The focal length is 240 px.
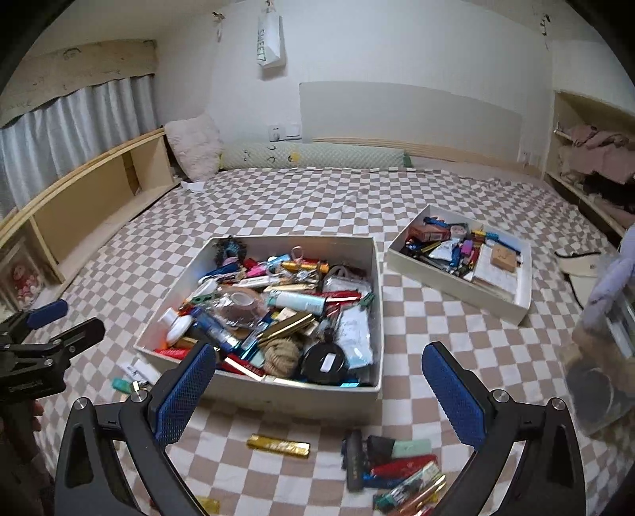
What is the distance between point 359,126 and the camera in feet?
3.265

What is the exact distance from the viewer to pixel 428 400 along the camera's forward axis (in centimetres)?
27.9

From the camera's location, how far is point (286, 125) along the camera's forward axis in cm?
103.2

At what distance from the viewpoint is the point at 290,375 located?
0.817 feet

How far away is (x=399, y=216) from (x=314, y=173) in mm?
454

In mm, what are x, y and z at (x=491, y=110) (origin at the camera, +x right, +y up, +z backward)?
(843, 797, -776)

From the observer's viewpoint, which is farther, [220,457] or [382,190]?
[382,190]

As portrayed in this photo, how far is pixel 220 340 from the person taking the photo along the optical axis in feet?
0.905

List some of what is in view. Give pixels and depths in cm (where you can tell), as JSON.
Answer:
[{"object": "gold bar", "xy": [278, 445], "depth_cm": 24.3}, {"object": "smaller white tray", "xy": [457, 288], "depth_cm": 40.5}, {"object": "big white box", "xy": [379, 318], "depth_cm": 27.5}, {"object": "purple plush", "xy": [610, 285]}]

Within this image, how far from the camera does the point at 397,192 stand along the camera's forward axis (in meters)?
0.785

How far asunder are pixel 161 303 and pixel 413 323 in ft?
1.314

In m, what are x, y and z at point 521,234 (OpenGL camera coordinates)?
(0.621, 0.118, -0.559)

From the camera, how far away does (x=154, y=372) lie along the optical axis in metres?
0.306

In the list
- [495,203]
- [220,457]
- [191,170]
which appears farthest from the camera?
[191,170]

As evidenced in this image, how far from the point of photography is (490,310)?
37.2 cm

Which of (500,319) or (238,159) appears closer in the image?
(500,319)

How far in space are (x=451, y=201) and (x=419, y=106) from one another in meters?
0.551

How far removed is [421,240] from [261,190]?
0.613 m
